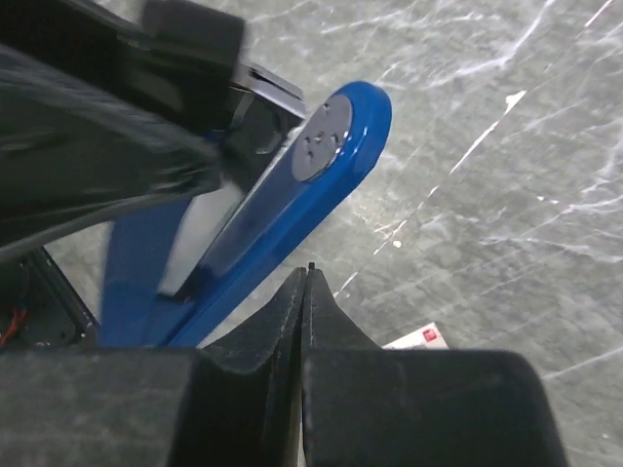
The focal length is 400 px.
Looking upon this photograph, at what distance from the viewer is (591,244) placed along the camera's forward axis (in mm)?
306

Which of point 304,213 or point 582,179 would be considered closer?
point 304,213

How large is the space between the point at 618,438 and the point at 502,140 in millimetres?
239

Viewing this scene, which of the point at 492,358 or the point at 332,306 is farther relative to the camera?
the point at 332,306

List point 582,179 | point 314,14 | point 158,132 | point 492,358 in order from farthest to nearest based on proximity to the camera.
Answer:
point 314,14 → point 582,179 → point 158,132 → point 492,358

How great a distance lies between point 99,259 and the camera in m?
0.42

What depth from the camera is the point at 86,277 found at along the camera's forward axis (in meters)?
0.42

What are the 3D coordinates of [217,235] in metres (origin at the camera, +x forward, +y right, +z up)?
(0.132, -0.030, -0.001)

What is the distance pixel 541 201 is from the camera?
1.056ft

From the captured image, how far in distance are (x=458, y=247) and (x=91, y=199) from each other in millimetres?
293

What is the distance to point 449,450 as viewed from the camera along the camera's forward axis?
2.9 centimetres

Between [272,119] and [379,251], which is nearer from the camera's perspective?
[272,119]

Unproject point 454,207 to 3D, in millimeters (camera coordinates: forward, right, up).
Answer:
(338, 121, 22)

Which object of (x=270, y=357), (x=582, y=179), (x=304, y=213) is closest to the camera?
(x=270, y=357)

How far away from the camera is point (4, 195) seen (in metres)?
0.09

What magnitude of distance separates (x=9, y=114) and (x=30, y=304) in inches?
16.62

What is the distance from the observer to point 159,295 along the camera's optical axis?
0.14 m

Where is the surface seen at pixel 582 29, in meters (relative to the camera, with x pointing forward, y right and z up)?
(0.340, 0.236, 0.178)

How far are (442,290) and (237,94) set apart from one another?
276 mm

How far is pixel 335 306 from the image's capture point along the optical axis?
0.10 m

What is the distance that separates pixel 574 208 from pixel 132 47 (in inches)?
13.29

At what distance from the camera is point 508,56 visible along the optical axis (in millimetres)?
351

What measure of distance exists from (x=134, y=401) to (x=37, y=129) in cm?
7.4
